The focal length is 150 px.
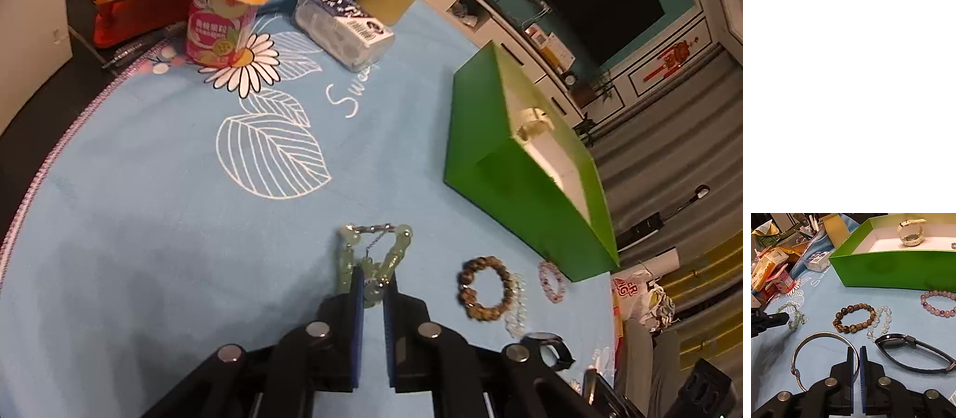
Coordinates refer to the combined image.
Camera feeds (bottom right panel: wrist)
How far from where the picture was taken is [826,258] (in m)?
0.400

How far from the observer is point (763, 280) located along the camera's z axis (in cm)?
39.2

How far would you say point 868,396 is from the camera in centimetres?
7.0

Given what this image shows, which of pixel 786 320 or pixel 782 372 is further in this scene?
pixel 786 320

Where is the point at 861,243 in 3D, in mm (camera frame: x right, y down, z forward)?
(19, -175, 345)

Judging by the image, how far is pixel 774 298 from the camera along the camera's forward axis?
429mm

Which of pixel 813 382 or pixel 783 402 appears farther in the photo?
pixel 813 382

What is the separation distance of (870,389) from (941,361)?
0.397 feet

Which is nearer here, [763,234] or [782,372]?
[782,372]

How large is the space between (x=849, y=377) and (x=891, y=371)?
101 mm

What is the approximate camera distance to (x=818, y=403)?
0.206ft

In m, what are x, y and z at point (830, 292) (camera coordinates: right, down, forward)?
(-0.049, -0.047, 0.322)

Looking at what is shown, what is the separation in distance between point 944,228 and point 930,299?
0.219 meters

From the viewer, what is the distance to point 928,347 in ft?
0.500

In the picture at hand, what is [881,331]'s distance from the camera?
0.213 metres

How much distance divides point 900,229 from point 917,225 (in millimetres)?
59

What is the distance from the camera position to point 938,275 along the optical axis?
190mm
